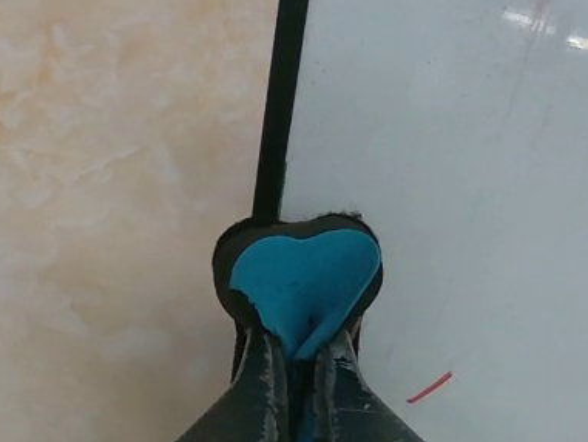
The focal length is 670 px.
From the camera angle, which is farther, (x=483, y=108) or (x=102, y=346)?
(x=102, y=346)

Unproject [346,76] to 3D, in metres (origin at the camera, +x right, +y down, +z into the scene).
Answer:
(0.012, -0.032, 0.150)

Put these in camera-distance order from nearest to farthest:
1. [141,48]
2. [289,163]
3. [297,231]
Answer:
[297,231], [289,163], [141,48]

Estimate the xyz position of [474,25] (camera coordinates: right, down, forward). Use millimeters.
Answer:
(39, -42, 146)

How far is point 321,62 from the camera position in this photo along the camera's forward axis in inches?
5.87

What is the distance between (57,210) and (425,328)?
0.178 metres

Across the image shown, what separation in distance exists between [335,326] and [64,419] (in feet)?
0.484

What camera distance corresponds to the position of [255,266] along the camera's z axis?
131 millimetres

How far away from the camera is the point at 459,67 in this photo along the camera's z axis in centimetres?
14.9

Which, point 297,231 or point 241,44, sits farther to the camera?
point 241,44

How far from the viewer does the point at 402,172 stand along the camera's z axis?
0.158 metres

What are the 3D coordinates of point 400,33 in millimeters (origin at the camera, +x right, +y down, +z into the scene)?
(23, -41, 147)

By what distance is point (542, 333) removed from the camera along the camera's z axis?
0.172 meters

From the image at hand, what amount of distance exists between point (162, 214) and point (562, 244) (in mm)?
177

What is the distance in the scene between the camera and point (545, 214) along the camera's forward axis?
161mm

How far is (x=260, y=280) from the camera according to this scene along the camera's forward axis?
0.131 meters

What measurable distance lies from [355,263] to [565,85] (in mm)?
64

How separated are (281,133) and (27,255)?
0.161 metres

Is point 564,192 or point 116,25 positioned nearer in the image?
point 564,192

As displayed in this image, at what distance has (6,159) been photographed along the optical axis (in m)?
0.296

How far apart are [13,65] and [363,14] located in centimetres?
23.8

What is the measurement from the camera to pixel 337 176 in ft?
0.520

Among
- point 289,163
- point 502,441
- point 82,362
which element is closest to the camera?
point 289,163
